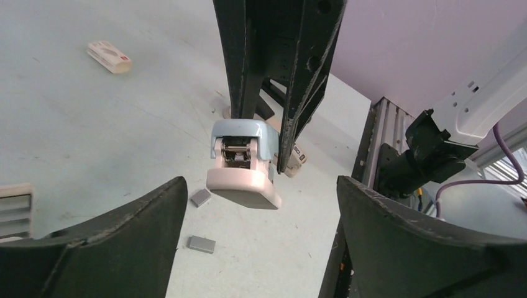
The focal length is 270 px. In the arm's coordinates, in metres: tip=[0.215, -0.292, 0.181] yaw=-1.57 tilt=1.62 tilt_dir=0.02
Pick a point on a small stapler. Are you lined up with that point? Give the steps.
Small stapler: pixel (242, 164)
Spot straight below the gripper: (262, 181)
Offset right in the image ≈ -0.017 m
Offset up in the image ≈ -0.003 m
Image right, in the arm's axes = (cos(yaw), sin(yaw)) = (cos(-1.57), sin(-1.57)) = (0.001, -1.000)
Image up, in the arm's axes = (-sin(yaw), cos(yaw)) = (1.000, 0.001)
Move = offset right × image right + offset up × image up = -0.017 × (0.001, -1.000) + (-0.003) × (1.000, 0.001) = (-0.003, 0.017) m
Target = tip + move = (0.215, -0.292) + (-0.003, 0.017) = (0.212, -0.275) m
Length of the move = √((-0.003)² + 0.017²) = 0.017 m
Lined up (within 0.02 m)? 0.017 < 0.02, so yes
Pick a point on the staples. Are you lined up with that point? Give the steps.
Staples: pixel (201, 197)
Spot straight below the gripper: (262, 181)
Offset right in the image ≈ -0.011 m
Offset up in the image ≈ 0.086 m (measured parallel to the ground, though from here the point appears below the landing spot)
Image right, in the arm's axes = (cos(yaw), sin(yaw)) = (cos(-1.57), sin(-1.57)) = (0.001, -1.000)
Image up, in the arm's axes = (-sin(yaw), cos(yaw)) = (1.000, 0.001)
Move = offset right × image right + offset up × image up = -0.011 × (0.001, -1.000) + 0.086 × (1.000, 0.001) = (0.086, 0.011) m
Target = tip + move = (0.215, -0.292) + (0.086, 0.011) = (0.301, -0.281) m
Length of the move = √(0.086² + 0.011²) = 0.087 m
Lined up (within 0.02 m)? 0.087 ≥ 0.02, so no
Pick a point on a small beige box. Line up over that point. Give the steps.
Small beige box: pixel (109, 56)
Spot straight below the gripper: (262, 181)
Offset right in the image ≈ -0.178 m
Offset up in the image ≈ 0.268 m
Image right, in the arm's axes = (cos(yaw), sin(yaw)) = (cos(-1.57), sin(-1.57)) = (0.001, -1.000)
Image up, in the arm's axes = (-sin(yaw), cos(yaw)) = (1.000, 0.001)
Move = offset right × image right + offset up × image up = -0.178 × (0.001, -1.000) + 0.268 × (1.000, 0.001) = (0.268, 0.178) m
Target = tip + move = (0.215, -0.292) + (0.268, 0.178) = (0.483, -0.114) m
Length of the move = √(0.268² + 0.178²) = 0.322 m
Already lined up (within 0.02 m)? 0.322 ≥ 0.02, so no
